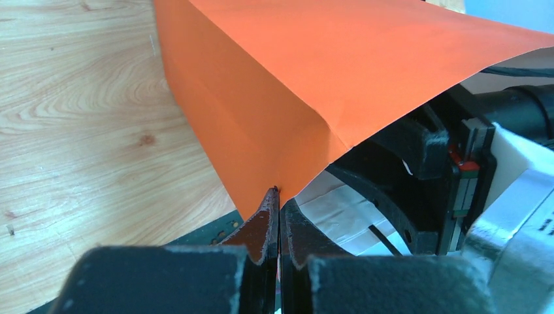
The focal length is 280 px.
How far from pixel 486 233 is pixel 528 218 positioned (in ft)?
0.044

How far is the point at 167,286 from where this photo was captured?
3.1 centimetres

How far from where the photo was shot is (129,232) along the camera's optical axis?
29.7 cm

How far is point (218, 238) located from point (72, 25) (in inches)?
11.01

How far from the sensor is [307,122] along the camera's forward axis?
0.354 feet

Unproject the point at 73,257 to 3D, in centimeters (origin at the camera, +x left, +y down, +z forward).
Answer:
(20.3, 9.5, 27.2)

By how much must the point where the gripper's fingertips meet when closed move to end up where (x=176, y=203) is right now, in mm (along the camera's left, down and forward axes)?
(120, 32, 173)

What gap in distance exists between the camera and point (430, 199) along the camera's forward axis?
0.500 feet

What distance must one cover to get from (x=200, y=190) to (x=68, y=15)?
0.715 ft

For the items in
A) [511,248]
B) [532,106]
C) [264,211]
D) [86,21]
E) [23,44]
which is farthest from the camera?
[86,21]

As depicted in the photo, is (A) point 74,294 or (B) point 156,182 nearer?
(A) point 74,294

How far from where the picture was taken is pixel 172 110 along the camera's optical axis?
32.0cm

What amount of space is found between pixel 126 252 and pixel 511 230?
0.315ft

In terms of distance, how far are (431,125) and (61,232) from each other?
32.4 cm

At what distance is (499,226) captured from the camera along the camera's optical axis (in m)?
0.081

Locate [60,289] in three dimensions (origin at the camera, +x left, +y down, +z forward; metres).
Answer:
(0.212, 0.124, 0.267)

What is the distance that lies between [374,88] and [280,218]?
0.062 metres

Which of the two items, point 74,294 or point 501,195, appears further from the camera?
point 501,195

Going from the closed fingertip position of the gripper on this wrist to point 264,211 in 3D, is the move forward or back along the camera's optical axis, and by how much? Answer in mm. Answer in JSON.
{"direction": "back", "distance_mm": 44}

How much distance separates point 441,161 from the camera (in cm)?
12.1

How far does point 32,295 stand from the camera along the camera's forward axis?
0.257 meters

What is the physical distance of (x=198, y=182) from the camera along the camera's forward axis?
33.6cm

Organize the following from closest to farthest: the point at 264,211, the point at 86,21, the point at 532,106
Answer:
the point at 264,211, the point at 532,106, the point at 86,21

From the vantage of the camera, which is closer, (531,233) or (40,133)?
(531,233)

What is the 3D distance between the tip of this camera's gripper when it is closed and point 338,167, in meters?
0.061

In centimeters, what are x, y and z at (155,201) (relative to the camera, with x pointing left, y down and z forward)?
(14.0, 4.6, 31.1)

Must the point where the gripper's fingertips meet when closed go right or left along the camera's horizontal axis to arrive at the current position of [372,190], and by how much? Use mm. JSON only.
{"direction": "right", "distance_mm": 58}
